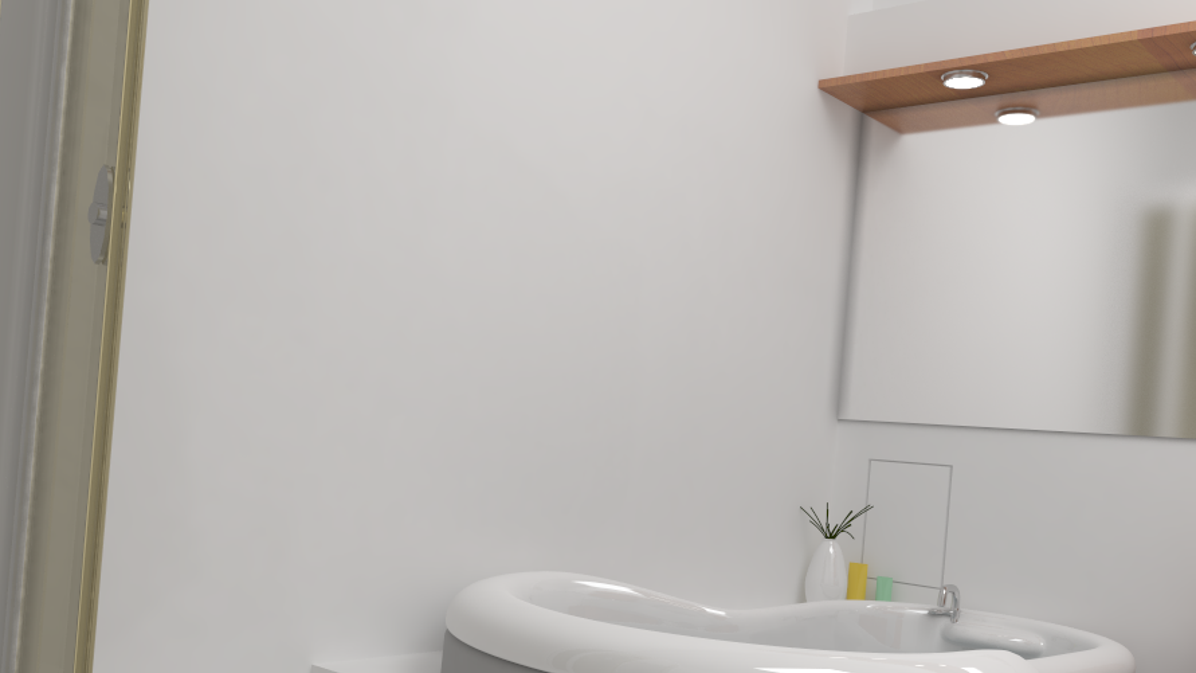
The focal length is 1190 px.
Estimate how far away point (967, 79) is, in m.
3.030
